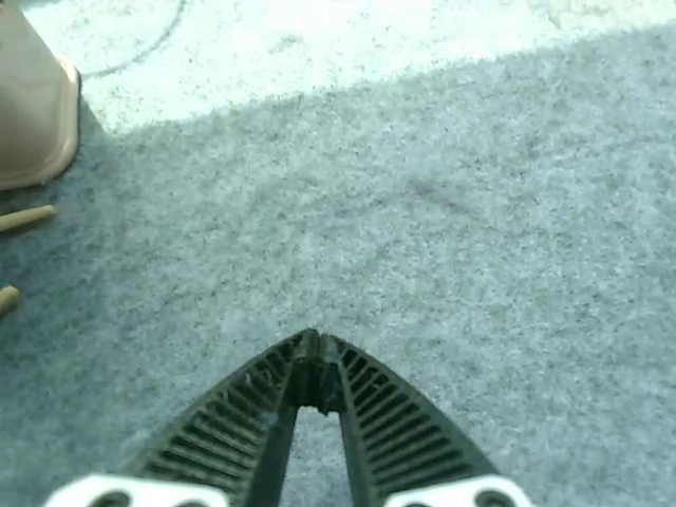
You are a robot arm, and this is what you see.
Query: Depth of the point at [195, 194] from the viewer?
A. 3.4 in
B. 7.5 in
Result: B.
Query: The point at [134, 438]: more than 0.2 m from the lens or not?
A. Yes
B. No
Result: B.
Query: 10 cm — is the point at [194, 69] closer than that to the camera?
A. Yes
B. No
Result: B.
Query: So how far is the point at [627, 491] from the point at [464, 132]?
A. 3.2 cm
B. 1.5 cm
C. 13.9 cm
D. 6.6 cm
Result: C.
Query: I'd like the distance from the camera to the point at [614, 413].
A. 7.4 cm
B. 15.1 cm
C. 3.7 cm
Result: B.
